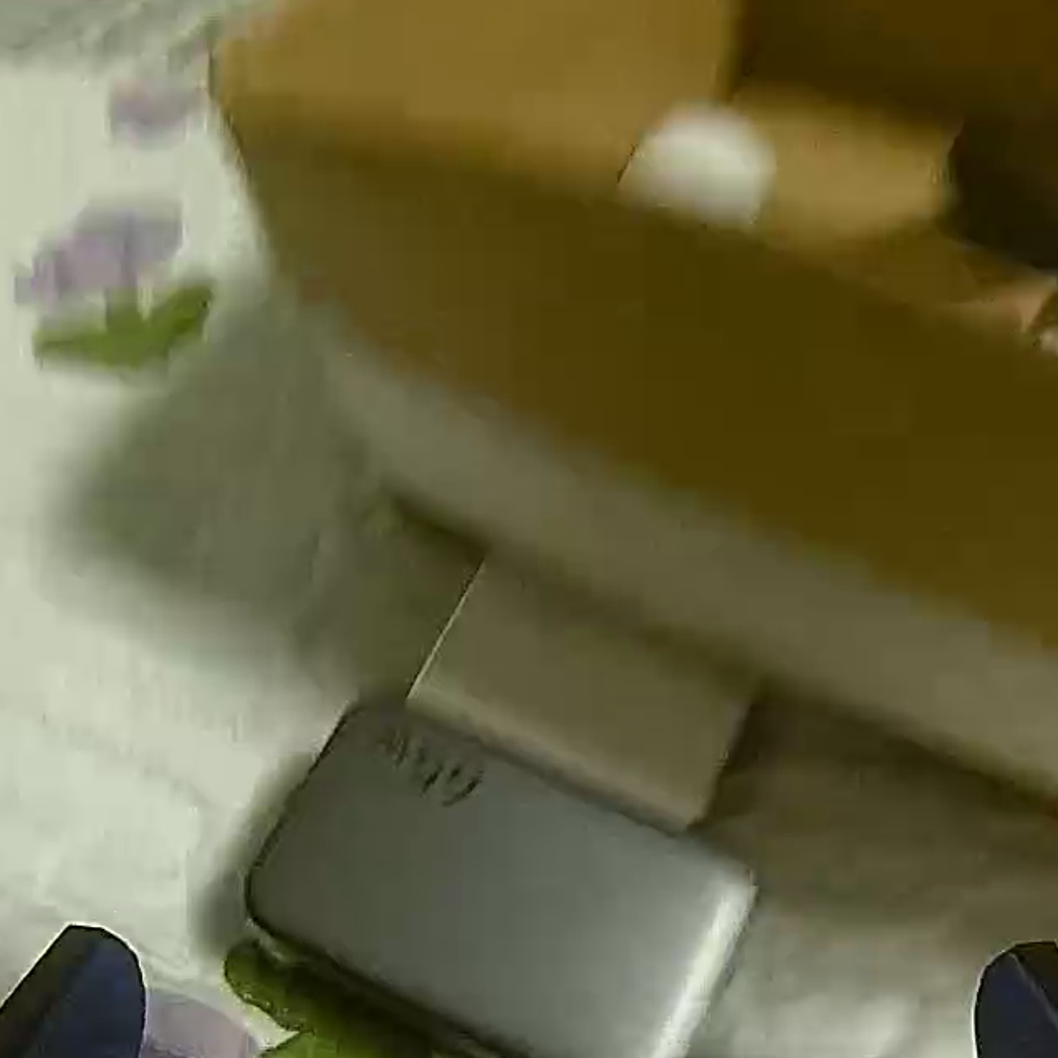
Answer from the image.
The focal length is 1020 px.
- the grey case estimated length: 2.6 inches
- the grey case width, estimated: 1.5 inches
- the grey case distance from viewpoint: 5.4 inches
